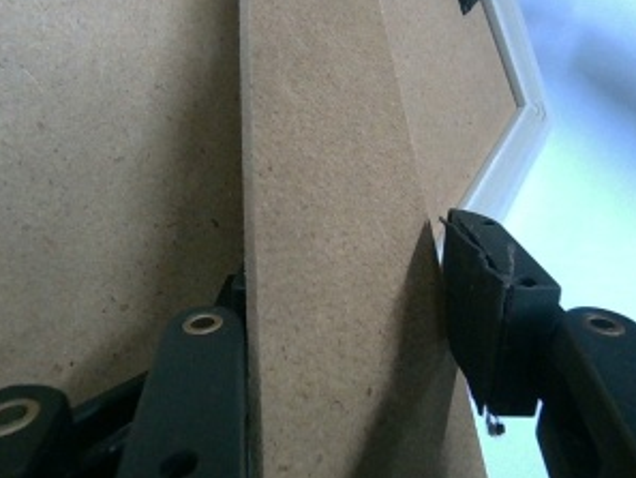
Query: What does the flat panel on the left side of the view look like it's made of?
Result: Fibreboard, like MDF or hardboard
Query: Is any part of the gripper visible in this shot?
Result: Yes, both fingers
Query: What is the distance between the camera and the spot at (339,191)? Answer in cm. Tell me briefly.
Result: Its depth is about 9.2 cm.
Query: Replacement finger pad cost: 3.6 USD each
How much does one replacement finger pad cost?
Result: One replacement finger pad costs 3.6 USD.
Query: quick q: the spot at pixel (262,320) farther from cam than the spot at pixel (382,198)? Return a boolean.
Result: false
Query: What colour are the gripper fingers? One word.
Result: Black
